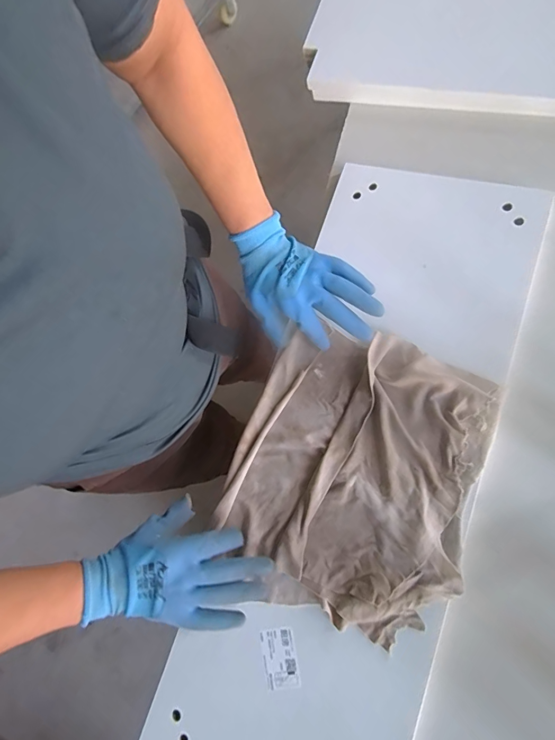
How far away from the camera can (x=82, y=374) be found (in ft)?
0.786

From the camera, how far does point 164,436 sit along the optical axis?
1.469 feet

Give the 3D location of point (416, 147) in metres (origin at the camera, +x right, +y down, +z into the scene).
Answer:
(0.206, -0.330, 0.601)

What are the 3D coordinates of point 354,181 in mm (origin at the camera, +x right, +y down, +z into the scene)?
(109, -267, 573)

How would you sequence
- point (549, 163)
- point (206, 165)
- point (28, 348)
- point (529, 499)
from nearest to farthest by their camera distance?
point (28, 348) → point (206, 165) → point (529, 499) → point (549, 163)

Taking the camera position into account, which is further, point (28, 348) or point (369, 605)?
point (369, 605)

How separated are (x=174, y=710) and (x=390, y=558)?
30.8 cm

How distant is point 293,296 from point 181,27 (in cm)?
25.6

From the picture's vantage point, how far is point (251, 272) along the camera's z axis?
1.553 feet

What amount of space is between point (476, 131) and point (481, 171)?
5.6cm

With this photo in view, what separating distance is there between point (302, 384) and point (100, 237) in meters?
0.343

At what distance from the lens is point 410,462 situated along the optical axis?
466mm

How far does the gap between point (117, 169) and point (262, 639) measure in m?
0.491

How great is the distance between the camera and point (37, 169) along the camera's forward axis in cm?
18.3

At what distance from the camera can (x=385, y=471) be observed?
1.536ft

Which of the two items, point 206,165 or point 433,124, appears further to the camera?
point 433,124

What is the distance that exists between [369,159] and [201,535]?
1.869 ft

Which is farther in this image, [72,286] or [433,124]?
[433,124]

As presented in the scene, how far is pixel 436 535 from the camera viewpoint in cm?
44.4

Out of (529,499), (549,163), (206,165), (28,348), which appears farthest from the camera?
(549,163)

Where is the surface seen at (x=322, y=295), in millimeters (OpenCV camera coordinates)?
(51, -85, 460)

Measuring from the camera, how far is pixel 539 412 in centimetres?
47.3

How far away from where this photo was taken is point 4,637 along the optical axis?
357 mm
